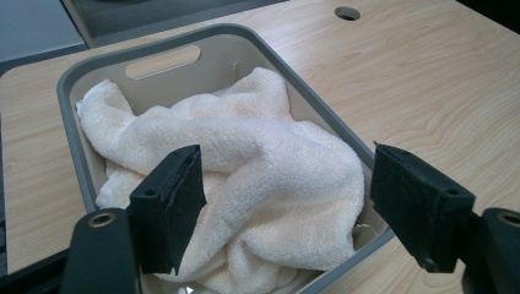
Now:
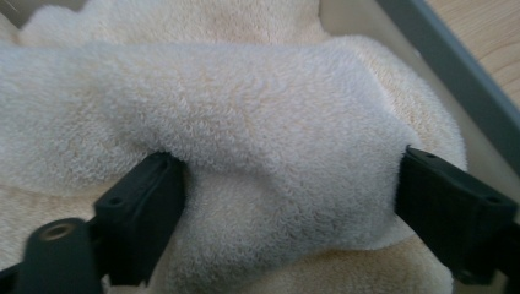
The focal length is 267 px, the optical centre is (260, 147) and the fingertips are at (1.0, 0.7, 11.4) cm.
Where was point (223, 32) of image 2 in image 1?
[240, 116]
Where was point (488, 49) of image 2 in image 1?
[391, 133]
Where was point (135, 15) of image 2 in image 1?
[204, 108]
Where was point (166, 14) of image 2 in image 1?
[218, 108]
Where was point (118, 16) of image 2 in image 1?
[195, 109]
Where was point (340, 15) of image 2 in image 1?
[299, 112]
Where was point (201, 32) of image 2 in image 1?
[234, 116]
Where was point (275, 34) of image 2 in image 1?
[267, 118]
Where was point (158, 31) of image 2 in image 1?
[215, 115]
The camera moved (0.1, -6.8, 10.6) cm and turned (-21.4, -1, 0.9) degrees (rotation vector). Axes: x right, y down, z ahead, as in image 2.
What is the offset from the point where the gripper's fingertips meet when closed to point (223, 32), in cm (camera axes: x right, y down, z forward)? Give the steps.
In image 1: (240, 116)
Lens distortion: small
Corrected for the turn = (240, 116) rotated by (21.4, 1, -0.9) degrees = (241, 5)
Parallax in y = 5 - 32 = -27 px
Pixels from centre = 5 - 147 = -142 px
Depth = (focal length * move down - pixels from centre * move ahead) / parallax = (267 * (-6.8) - (-142) * 10.6) / (-27) = (-1815.6 - (-1505.2)) / (-27) = -310.4 / (-27) = 11.5 cm
Right of the camera = (x - centre x) * depth / focal length = (223 - 260) * 11.5 / 267 = -1.6 cm
Down from the camera = (y - centre y) * depth / focal length = (32 - 147) * 11.5 / 267 = -5.0 cm
From the fingertips = (right, down, depth) - fingertips = (-1.6, -5.0, 11.5) - (1.0, 0.7, 11.4) = (-2.6, -5.7, 0.1) cm
Between the fingers? no
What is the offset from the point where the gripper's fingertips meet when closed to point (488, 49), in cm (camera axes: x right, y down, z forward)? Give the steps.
In image 1: (391, 133)
Lens distortion: small
Corrected for the turn = (391, 133) rotated by (21.4, 1, -0.9) degrees = (409, 23)
Parallax in x = 409 - 488 = -79 px
Pixels from centre = 409 - 260 = 149 px
Depth = (focal length * move right - pixels from centre * move ahead) / parallax = (267 * 0.1 - 149 * 10.6) / (-79) = (26.7 - 1579.4) / (-79) = -1552.7 / (-79) = 19.7 cm
Right of the camera ~ 17.0 cm
Down from the camera ~ -7.3 cm
From the fingertips = (right, down, depth) - fingertips = (17.0, -7.3, 19.7) - (1.0, 0.7, 11.4) = (16.0, -8.0, 8.3) cm
Between the fingers? no
